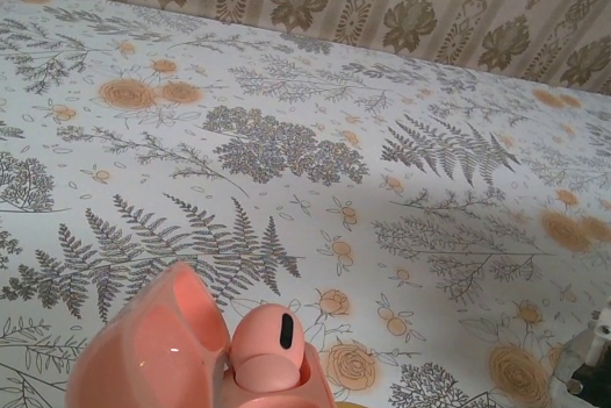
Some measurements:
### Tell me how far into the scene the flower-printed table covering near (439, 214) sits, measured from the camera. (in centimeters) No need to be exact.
Approximately 34cm.

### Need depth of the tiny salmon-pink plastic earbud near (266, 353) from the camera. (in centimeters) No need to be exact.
Approximately 9cm.

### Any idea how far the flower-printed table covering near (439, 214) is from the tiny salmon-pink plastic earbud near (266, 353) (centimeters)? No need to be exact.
Approximately 29cm.

